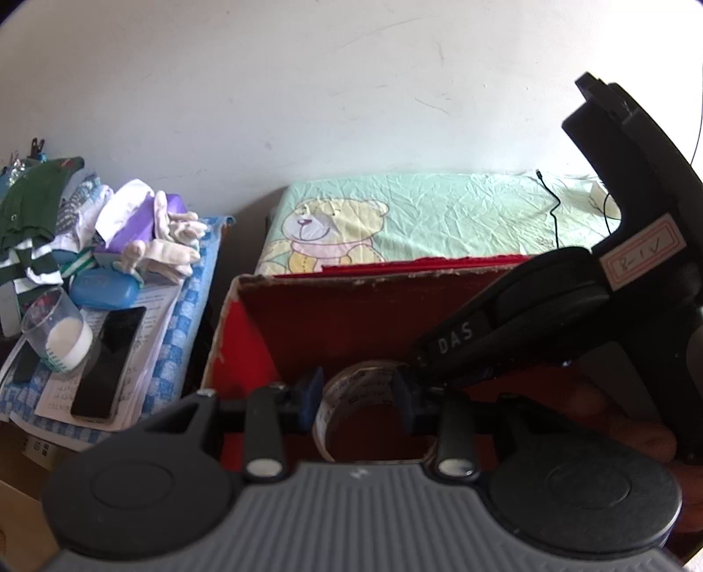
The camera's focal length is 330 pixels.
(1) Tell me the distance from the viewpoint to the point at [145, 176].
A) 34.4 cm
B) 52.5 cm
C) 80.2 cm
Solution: B) 52.5 cm
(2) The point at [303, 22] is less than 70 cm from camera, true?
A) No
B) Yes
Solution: B) Yes
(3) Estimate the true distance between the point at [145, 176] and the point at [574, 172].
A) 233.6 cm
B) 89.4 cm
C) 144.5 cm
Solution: B) 89.4 cm
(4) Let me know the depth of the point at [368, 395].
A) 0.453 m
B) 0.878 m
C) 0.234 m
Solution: C) 0.234 m
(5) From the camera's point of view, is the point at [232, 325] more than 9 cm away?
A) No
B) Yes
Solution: B) Yes
